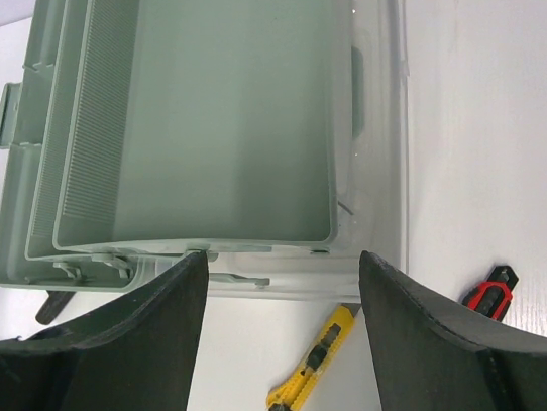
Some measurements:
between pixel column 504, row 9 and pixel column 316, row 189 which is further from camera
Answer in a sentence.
Pixel column 504, row 9 is the farther one.
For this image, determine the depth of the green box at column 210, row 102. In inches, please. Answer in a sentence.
That's 10.2 inches.
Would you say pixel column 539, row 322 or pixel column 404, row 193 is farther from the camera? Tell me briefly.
Pixel column 404, row 193, by depth.
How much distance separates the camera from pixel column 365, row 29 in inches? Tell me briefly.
Roughly 17.1 inches from the viewpoint.
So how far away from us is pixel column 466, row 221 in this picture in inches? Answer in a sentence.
I'd estimate 14.0 inches.
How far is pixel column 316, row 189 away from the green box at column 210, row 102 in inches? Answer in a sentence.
It's about 3.8 inches.
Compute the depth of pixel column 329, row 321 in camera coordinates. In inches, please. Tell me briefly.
About 15.0 inches from the camera.
